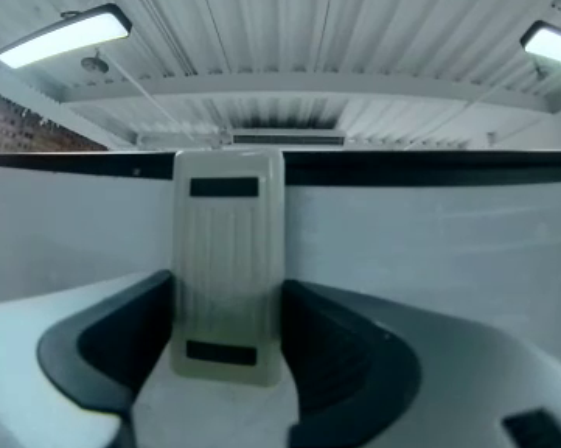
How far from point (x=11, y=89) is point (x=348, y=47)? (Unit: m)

Approx. 3.189 m

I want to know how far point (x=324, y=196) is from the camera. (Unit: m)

Approx. 0.142 m

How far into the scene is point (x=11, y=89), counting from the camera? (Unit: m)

Approx. 1.068 m

